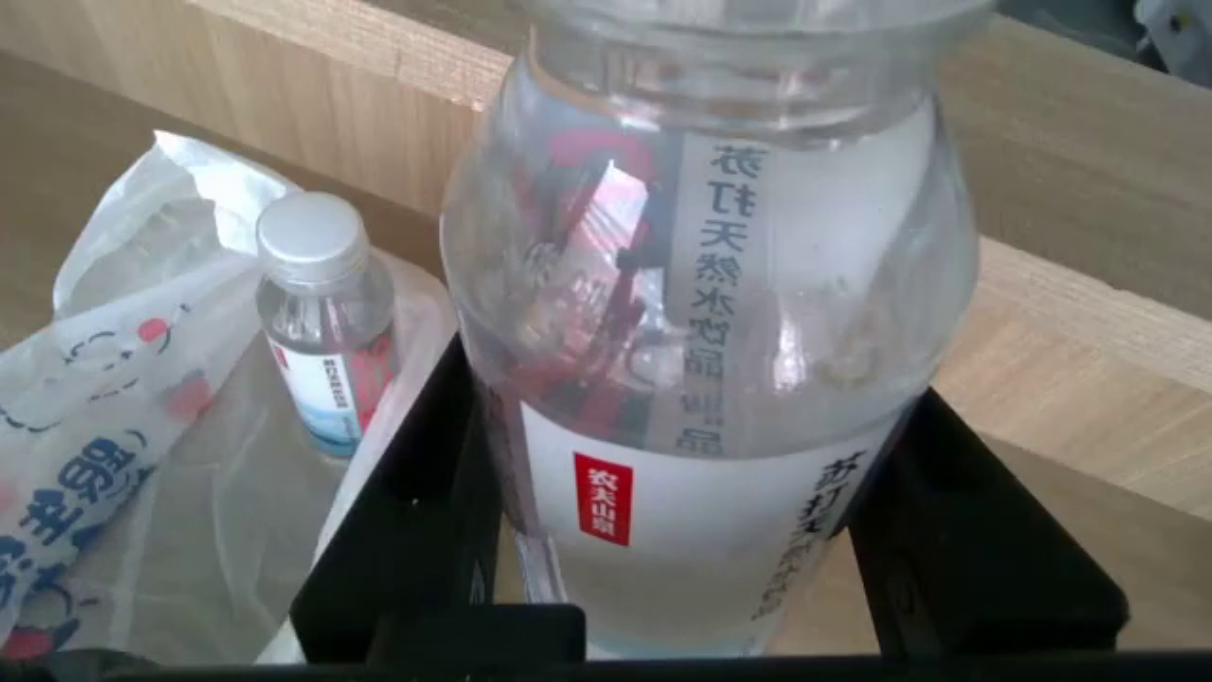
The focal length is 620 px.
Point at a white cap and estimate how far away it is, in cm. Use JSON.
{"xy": [313, 245], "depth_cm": 25.0}
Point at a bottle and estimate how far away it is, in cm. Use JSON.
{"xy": [326, 296], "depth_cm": 26.4}
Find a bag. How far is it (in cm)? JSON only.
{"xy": [141, 381], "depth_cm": 34.8}
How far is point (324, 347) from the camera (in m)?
0.28
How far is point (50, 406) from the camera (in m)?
0.31
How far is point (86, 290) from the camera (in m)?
0.32
